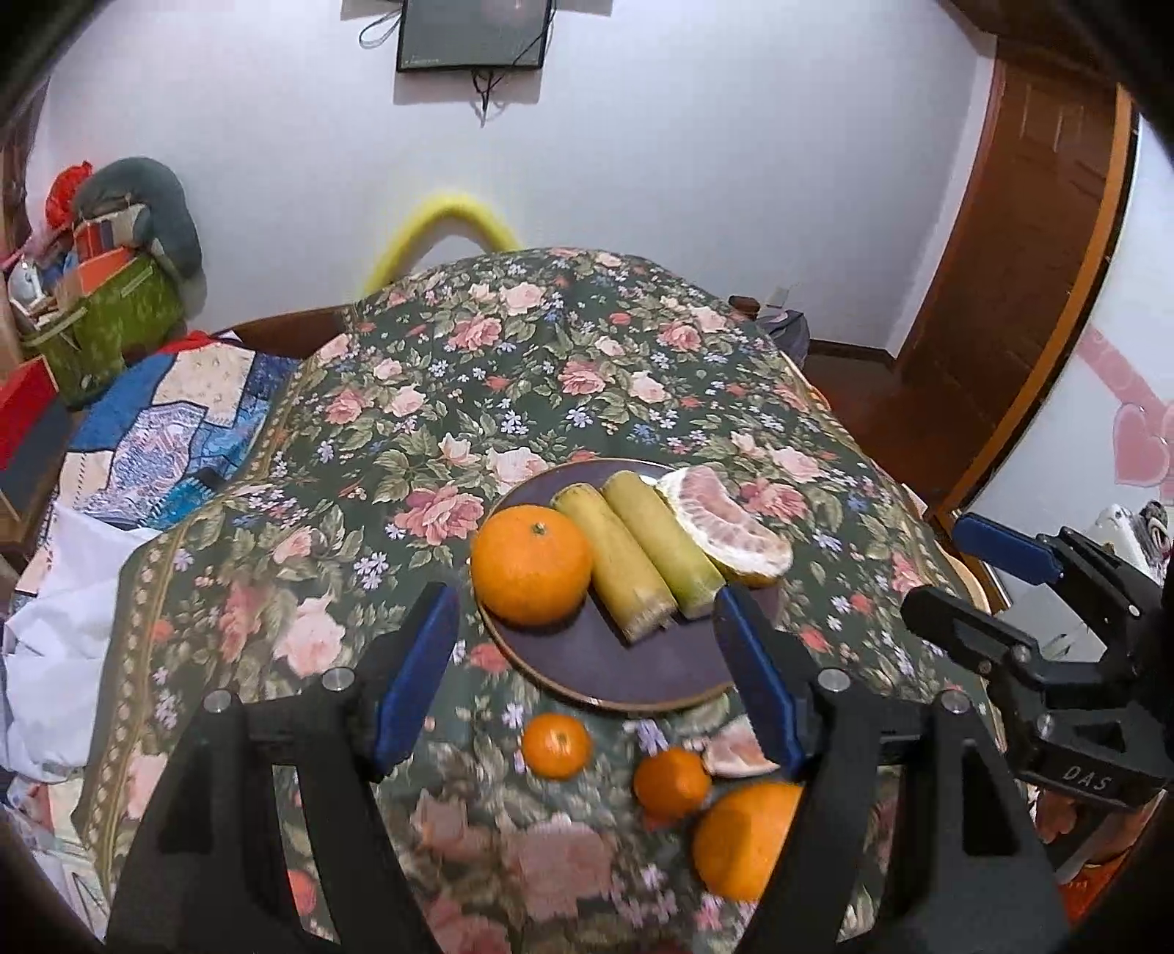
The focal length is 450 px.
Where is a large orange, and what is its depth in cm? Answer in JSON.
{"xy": [530, 563], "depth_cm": 22.0}
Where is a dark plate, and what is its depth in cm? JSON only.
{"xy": [588, 661], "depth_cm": 23.0}
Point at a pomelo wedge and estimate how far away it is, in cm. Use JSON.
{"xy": [723, 525], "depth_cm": 28.7}
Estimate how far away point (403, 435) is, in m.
0.33
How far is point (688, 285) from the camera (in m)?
0.63
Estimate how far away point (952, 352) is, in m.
1.51
